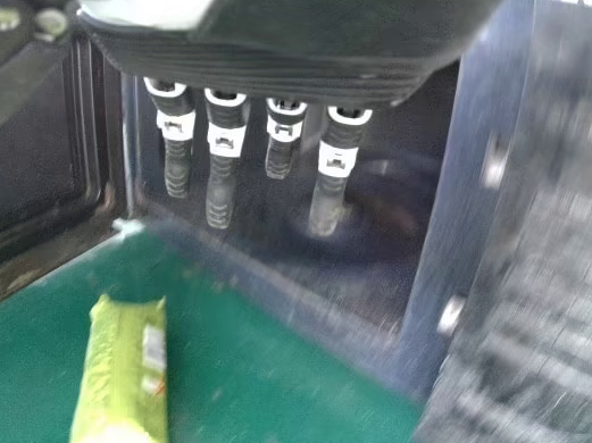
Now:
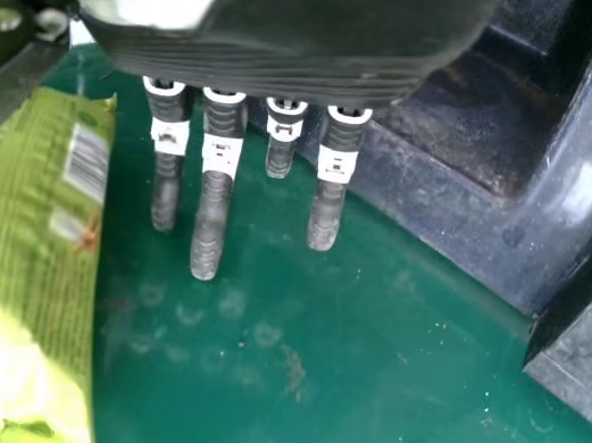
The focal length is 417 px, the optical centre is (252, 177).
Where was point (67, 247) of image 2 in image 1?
[152, 392]
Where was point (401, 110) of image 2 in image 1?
[342, 278]
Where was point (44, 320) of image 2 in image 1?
[148, 424]
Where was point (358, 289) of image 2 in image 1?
[315, 397]
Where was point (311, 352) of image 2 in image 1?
[282, 434]
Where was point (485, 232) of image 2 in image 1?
[390, 355]
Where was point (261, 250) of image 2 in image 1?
[257, 380]
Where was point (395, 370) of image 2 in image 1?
[332, 441]
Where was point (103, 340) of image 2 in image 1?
[171, 434]
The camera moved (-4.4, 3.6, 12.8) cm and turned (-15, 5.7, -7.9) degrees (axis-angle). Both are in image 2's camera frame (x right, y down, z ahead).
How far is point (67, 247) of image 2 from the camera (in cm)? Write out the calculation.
In image 1: (152, 392)
Lens distortion: too large to triangulate
Depth ≈ 9.3 cm
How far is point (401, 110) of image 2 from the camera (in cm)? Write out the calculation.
In image 1: (342, 278)
Lens distortion: too large to triangulate
Depth ≈ 20.2 cm
